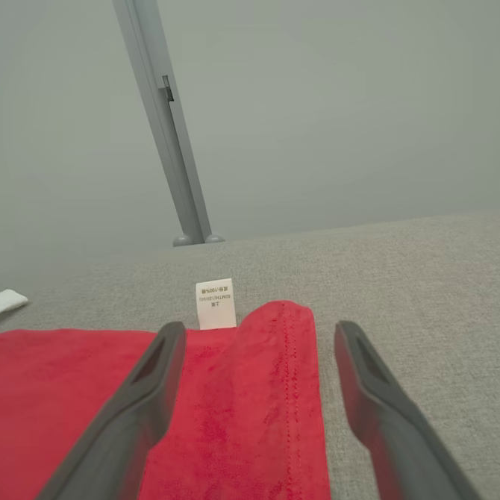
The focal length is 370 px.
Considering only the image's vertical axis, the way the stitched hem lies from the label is down.
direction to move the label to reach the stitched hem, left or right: right
